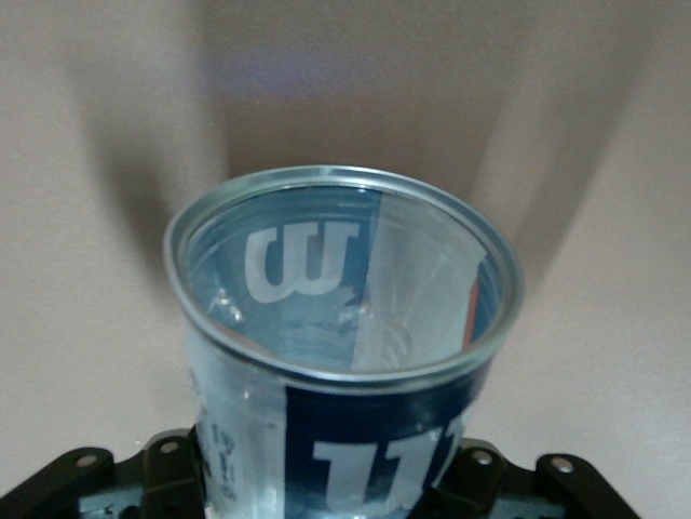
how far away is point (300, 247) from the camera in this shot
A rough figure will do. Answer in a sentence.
In this image, the depth of point (300, 247) is roughly 14 cm.
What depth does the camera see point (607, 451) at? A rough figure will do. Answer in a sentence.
Relative to the camera, point (607, 451) sits at a depth of 22 cm.
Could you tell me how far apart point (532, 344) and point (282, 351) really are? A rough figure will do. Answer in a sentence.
The distance from point (532, 344) to point (282, 351) is 10 cm.
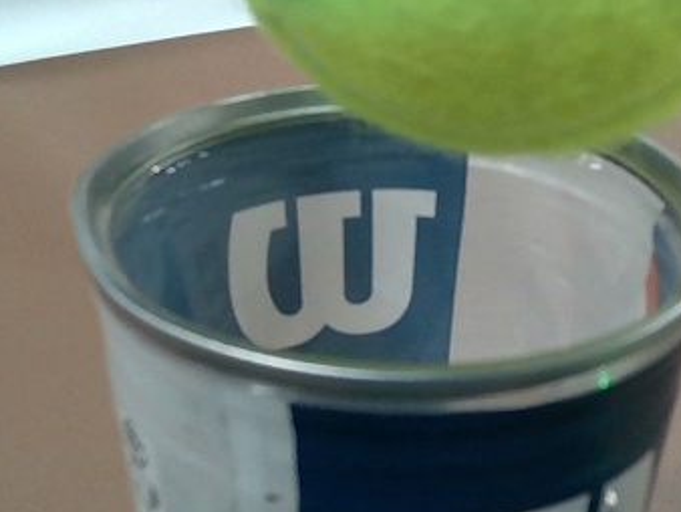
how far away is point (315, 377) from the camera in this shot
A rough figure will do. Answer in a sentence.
In this image, the depth of point (315, 377) is roughly 7 cm.
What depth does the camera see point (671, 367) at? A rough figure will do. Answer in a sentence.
Relative to the camera, point (671, 367) sits at a depth of 9 cm.
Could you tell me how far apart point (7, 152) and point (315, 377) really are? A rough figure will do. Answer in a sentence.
The distance from point (7, 152) to point (315, 377) is 42 cm.
